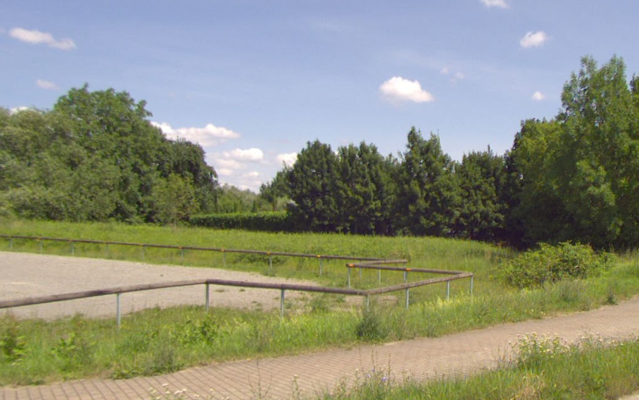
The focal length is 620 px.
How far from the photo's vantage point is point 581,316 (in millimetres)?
11380

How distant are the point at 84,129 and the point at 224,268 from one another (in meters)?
58.7

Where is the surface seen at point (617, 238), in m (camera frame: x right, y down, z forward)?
(14.46, 1.74, 28.85)

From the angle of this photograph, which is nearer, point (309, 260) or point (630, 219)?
point (630, 219)

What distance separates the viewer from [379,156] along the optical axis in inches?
2439

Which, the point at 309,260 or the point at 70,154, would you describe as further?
the point at 70,154

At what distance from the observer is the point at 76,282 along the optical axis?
24087 mm

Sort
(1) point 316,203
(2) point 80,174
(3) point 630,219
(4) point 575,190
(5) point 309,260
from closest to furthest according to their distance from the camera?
(3) point 630,219
(4) point 575,190
(5) point 309,260
(1) point 316,203
(2) point 80,174

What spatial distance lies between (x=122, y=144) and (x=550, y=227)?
61.6 meters

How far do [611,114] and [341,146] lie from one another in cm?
3590

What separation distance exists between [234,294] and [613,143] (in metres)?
21.5

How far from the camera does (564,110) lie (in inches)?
1216

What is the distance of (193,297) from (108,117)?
68616mm

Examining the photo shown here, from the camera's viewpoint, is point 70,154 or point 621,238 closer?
point 621,238

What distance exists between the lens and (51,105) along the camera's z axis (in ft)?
260

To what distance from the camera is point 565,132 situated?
2919cm

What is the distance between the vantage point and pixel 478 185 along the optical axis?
58.3 metres

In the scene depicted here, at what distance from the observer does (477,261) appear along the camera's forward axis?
30264 millimetres

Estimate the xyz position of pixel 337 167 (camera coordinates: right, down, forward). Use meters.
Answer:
(1.92, -3.03, 61.93)

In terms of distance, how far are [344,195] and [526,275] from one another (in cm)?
3745

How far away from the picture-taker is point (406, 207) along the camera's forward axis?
54.8m

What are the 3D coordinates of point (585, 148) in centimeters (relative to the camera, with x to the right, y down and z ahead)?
(1251, -237, 2828)

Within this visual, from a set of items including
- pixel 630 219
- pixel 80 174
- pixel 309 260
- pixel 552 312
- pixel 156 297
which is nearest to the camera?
pixel 552 312
